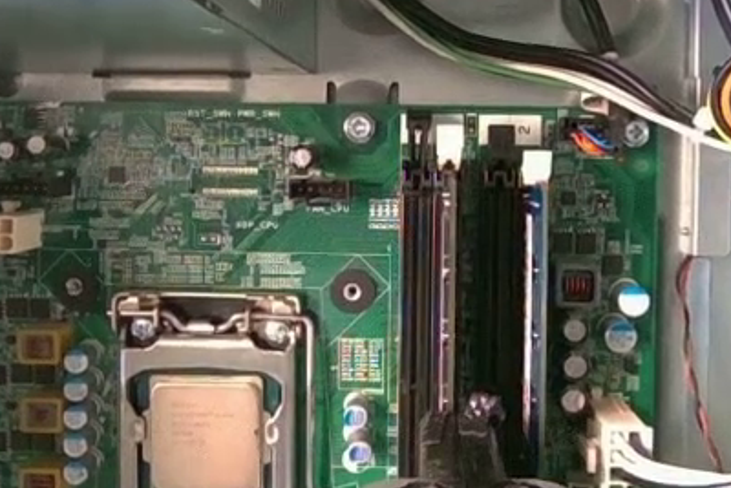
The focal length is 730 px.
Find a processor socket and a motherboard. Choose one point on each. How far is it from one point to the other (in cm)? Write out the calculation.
Processor socket: at (205, 421), depth ≈ 18.8 cm
Motherboard: at (125, 324), depth ≈ 19.1 cm
Difference across the image ≈ 3.3 cm
Depth difference = 19.1 - 18.8 = 0.3 cm
Straight-line distance = √(difference across the image² + depth difference²) = √(3.3² + 0.3²) = 3.3 cm
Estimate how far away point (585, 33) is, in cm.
19.9
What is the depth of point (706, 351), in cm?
20.1
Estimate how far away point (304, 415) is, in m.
0.191
